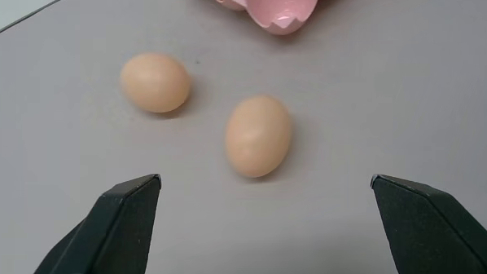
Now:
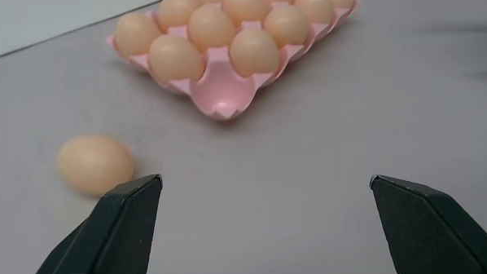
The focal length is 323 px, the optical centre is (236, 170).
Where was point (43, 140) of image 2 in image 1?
[113, 65]
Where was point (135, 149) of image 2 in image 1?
[193, 69]
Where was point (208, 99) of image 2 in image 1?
[266, 12]
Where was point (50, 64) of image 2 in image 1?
out of view
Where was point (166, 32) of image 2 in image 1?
out of view
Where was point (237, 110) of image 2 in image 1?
[296, 19]
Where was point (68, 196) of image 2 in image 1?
[134, 114]
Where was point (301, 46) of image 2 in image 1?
out of view
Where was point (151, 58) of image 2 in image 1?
out of view
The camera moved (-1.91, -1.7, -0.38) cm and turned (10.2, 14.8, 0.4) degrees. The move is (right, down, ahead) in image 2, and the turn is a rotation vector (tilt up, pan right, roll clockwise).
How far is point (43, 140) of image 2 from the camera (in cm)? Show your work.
Same point in image 1: (113, 65)
Lens distortion: small
With the camera's turn undone = (113, 65) rotated by (-10.2, -14.8, -0.4) degrees = (12, 117)
Parallax in x = 12 - 43 = -31 px
Pixels from centre = 12 - 236 = -224 px
Depth = (focal length * move right - pixels from centre * move ahead) / parallax = (323 * (-1.91) - (-224) * (-0.38)) / (-31) = (-616.93 - 85.12) / (-31) = -702.05 / (-31) = 22.6 cm
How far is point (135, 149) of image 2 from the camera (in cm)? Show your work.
Same point in image 1: (193, 69)
Lens distortion: small
With the camera's turn undone = (193, 69) rotated by (-10.2, -14.8, -0.4) degrees = (106, 125)
Parallax in x = 106 - 135 = -29 px
Pixels from centre = 106 - 236 = -130 px
Depth = (focal length * move right - pixels from centre * move ahead) / parallax = (323 * (-1.91) - (-130) * (-0.38)) / (-29) = (-616.93 - 49.4) / (-29) = -666.33 / (-29) = 23.0 cm
